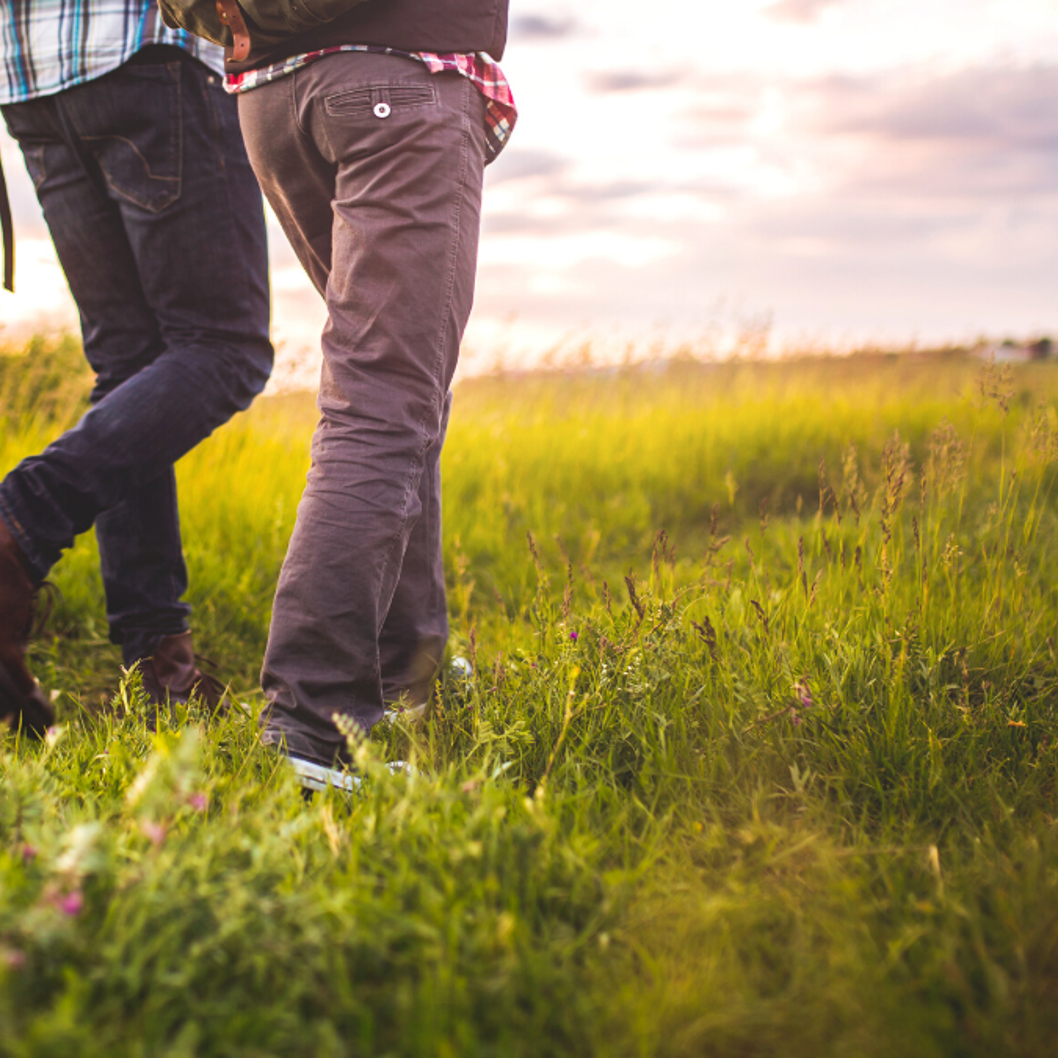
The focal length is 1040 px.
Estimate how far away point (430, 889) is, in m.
0.930
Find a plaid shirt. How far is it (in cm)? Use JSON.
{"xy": [433, 63], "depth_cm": 123.3}
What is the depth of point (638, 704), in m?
1.315
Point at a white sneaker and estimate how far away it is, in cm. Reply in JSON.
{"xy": [334, 775], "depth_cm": 120.0}
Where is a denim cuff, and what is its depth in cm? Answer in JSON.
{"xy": [19, 535], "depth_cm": 143.1}
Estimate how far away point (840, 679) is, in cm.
133.9
